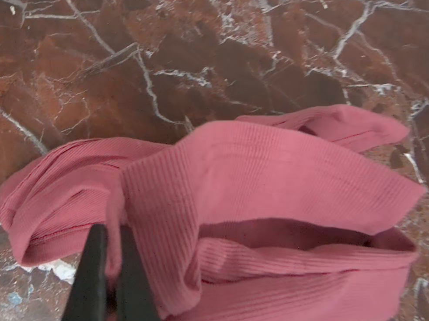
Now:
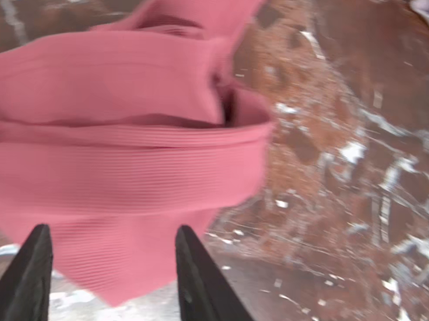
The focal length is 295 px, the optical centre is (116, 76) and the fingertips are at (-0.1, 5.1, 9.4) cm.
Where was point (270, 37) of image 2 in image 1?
[373, 152]
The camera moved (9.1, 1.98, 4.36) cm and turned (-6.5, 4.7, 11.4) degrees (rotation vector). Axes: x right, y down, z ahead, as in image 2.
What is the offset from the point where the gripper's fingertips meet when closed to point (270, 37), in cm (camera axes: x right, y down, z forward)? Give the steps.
In image 1: (373, 152)
Lens distortion: small
With the camera's turn undone = (373, 152) rotated by (6.5, -4.7, -11.4) degrees = (336, 68)
Shift in x = 336 − 270 = 66 px
Pixels from centre = 336 − 116 = 220 px
Depth = (focal length × move right − pixels from centre × move ahead) / shift = (295 × 9.1 − 220 × 4.36) / 66 = (2684.5 − 959.2) / 66 = 1725.3 / 66 = 26.1 cm
Right of the camera ≈ 13.6 cm
Down from the camera ≈ -3.3 cm
From the fingertips = (right, down, depth) − fingertips = (13.6, -3.3, 26.1) − (-0.1, 5.1, 9.4) = (13.7, -8.4, 16.7) cm
If I closed now, would that point be between the fingertips? no
